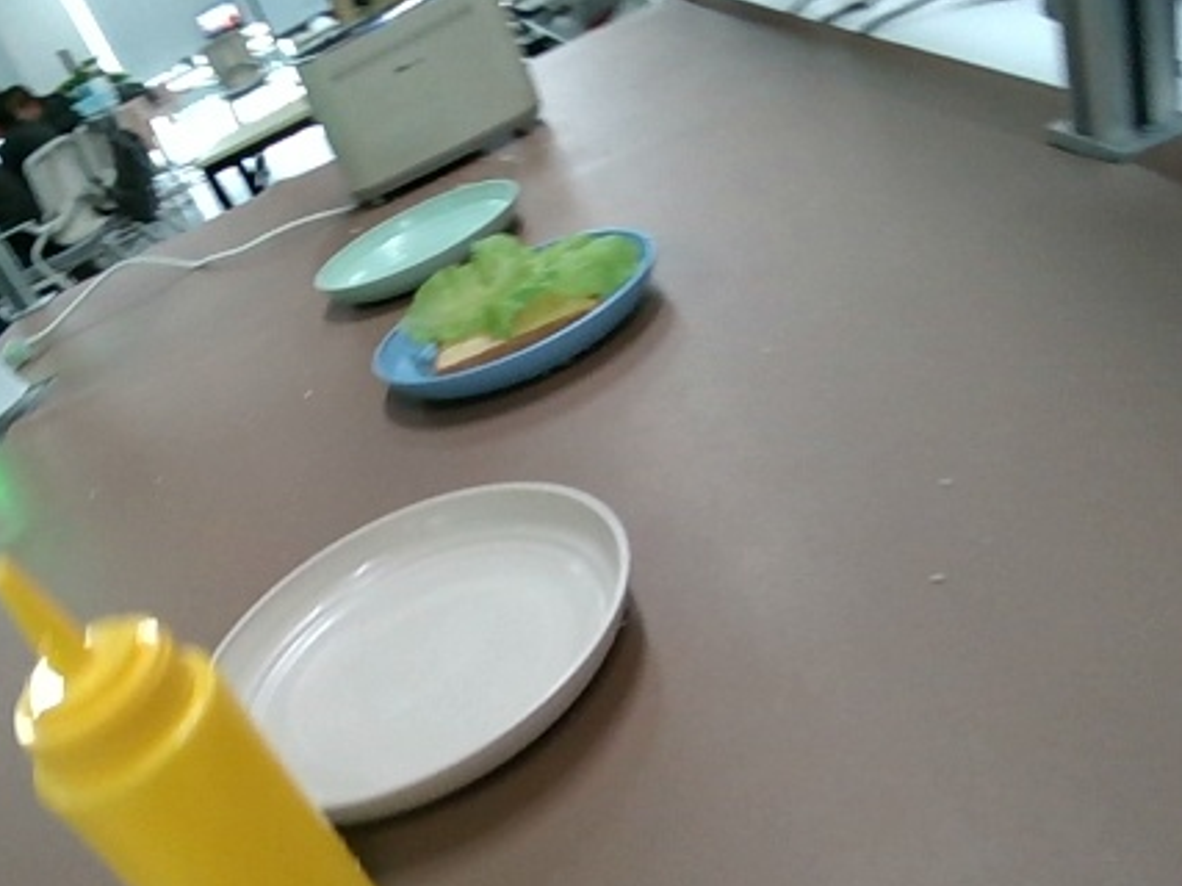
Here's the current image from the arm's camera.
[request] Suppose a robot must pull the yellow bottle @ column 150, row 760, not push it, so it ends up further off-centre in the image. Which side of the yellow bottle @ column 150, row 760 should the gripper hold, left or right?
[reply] left
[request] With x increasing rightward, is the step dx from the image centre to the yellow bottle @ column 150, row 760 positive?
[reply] no
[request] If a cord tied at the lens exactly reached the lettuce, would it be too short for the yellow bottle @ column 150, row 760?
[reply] no
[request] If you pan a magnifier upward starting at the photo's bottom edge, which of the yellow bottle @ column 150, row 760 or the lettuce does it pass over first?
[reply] the yellow bottle
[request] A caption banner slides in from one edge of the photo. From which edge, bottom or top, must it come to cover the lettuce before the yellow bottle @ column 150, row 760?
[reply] top
